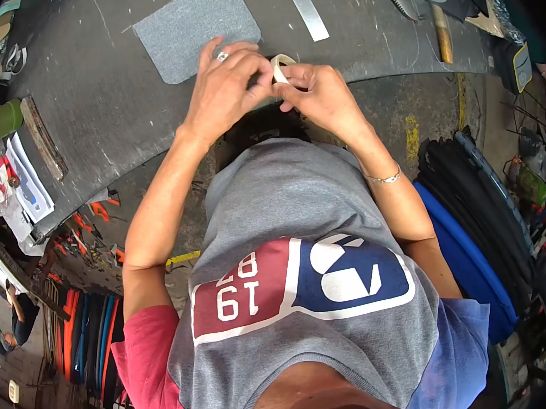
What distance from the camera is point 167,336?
0.20m

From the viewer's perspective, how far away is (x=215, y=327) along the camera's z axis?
16.8cm

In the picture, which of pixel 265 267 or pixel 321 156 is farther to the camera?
pixel 321 156

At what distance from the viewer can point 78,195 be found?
1.284 feet

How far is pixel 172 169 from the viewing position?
10.36 inches

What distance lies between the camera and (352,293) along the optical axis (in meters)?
0.18

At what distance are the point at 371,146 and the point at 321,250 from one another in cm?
14.5

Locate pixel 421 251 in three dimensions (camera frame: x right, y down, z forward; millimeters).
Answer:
(226, 68, 267)

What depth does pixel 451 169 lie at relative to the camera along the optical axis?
1.28 metres

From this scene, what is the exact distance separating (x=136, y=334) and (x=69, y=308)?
11.877ft

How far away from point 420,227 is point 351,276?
0.19 metres

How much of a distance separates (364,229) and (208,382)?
23.9cm

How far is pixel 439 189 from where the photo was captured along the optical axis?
141.1cm

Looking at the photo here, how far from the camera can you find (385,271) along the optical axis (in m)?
0.18

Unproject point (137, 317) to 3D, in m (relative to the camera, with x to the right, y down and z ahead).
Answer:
(-0.164, 0.137, 0.200)

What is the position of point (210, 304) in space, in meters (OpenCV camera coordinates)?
(-0.060, 0.097, 0.188)

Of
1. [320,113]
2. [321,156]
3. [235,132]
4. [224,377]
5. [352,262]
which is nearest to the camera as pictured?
[224,377]

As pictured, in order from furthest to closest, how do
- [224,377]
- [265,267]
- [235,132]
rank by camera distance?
[235,132], [265,267], [224,377]

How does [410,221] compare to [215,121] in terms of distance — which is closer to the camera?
[215,121]

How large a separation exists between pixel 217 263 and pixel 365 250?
188 millimetres

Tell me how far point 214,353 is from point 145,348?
102 millimetres

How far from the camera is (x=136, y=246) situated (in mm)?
264

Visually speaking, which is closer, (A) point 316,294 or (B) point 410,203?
(A) point 316,294
